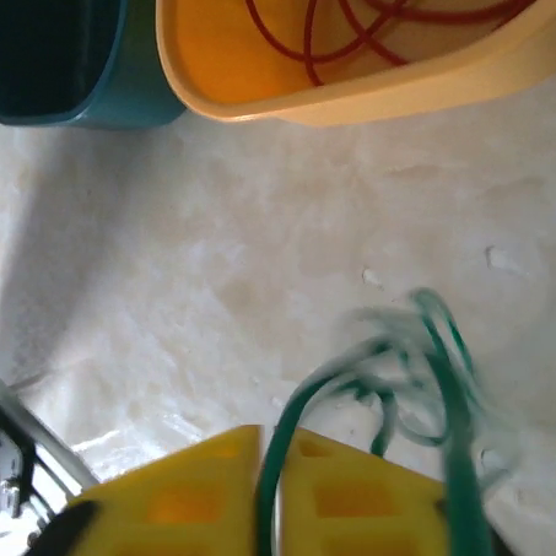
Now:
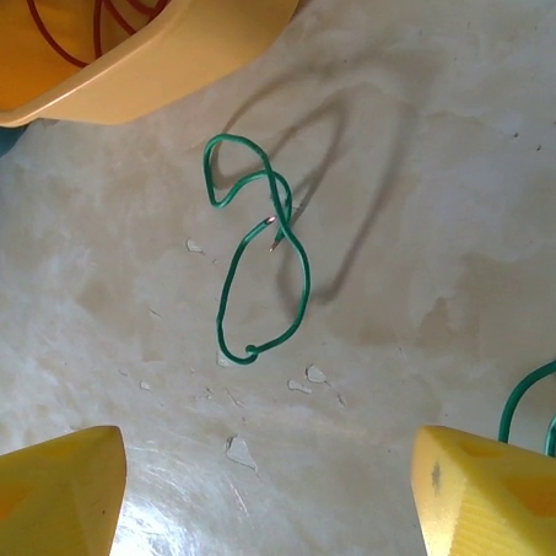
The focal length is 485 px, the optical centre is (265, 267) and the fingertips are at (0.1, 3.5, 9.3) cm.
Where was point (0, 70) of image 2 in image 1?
[205, 50]
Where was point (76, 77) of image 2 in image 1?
[321, 92]
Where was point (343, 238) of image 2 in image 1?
out of view
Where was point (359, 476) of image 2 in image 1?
out of view
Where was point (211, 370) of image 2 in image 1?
[360, 412]
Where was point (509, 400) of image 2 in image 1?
out of view
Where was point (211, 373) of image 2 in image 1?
[359, 415]
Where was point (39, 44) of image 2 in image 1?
[244, 23]
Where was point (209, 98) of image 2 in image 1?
[432, 123]
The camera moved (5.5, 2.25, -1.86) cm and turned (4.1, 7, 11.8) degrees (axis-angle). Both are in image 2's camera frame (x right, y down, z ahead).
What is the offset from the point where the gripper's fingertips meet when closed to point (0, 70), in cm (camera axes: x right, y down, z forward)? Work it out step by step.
Match in image 1: (205, 50)
Lens distortion: small
Without the rotation = (205, 50) rotated by (-4.1, -7, -11.8) degrees = (106, 108)
Disparity in x = 106 − 0 = 106 px
Pixels from centre = 106 − 265 = -159 px
Depth = (focal length × move right − pixels from centre × move ahead) / disparity = (485 × 5.5 − (-159) × (-1.86)) / 106 = (2667.5 − 295.74) / 106 = 2371.76 / 106 = 22.4 cm
Right of the camera ≈ -12.4 cm
Down from the camera ≈ -9.2 cm
From the fingertips = (right, down, depth) − fingertips = (-12.4, -9.2, 22.4) − (0.1, 3.5, 9.3) = (-12.5, -12.7, 13.1) cm
Would the fingertips close on that exact spot? no
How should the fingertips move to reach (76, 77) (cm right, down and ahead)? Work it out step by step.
Match in image 1: (321, 92)
Lens distortion: small
Without the rotation = (321, 92) rotated by (-4.1, -7, -11.8) degrees = (229, 129)
Disparity in x = 229 − 76 = 153 px
Pixels from centre = 229 − 265 = -36 px
Depth = (focal length × move right − pixels from centre × move ahead) / disparity = (485 × 5.5 − (-36) × (-1.86)) / 153 = (2667.5 − 66.96) / 153 = 2600.54 / 153 = 17.0 cm
Right of the camera = (x − centre x) × depth / focal length = (76 − 265) × 17.0 / 485 = -6.6 cm
Down from the camera = (y − centre y) × depth / focal length = (77 − 267) × 17.0 / 485 = -6.7 cm
From the fingertips = (right, down, depth) − fingertips = (-6.6, -6.7, 17.0) − (0.1, 3.5, 9.3) = (-6.7, -10.2, 7.7) cm
Would the fingertips close on that exact spot? no
